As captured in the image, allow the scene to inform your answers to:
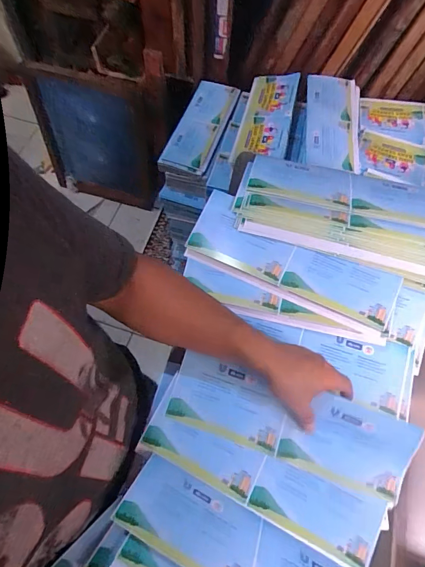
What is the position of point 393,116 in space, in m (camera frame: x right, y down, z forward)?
(0.454, -0.418, 0.915)

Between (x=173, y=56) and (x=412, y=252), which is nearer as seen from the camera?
(x=412, y=252)

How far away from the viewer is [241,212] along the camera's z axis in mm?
563

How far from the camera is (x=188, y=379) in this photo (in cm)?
50.2

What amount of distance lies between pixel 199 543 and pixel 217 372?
19.4cm

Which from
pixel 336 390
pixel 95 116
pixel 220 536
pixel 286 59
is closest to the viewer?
pixel 220 536

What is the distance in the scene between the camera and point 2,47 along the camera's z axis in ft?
6.302

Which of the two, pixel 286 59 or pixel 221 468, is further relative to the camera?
pixel 286 59

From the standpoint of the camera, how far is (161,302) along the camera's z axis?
0.429m

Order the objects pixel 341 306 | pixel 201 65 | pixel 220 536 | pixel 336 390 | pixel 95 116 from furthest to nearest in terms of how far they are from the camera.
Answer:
pixel 95 116 > pixel 201 65 > pixel 341 306 > pixel 336 390 > pixel 220 536

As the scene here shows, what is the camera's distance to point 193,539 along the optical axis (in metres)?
0.382

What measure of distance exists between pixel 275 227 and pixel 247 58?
2.823 ft

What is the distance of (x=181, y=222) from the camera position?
1110mm

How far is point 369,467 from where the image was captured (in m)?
0.452

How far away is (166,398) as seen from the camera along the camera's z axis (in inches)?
19.52

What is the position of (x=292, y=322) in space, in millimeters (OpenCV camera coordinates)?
(119, 58, 539)

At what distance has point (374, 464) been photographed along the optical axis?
451 millimetres

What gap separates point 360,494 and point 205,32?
123.1 cm

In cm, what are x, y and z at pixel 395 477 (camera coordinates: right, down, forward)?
(22.5, 23.8, 44.8)

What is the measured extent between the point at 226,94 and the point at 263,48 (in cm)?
20.2

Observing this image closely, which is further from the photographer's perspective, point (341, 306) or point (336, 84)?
point (336, 84)

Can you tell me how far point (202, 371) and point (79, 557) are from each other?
0.243 metres

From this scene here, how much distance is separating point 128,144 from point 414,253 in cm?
138.6
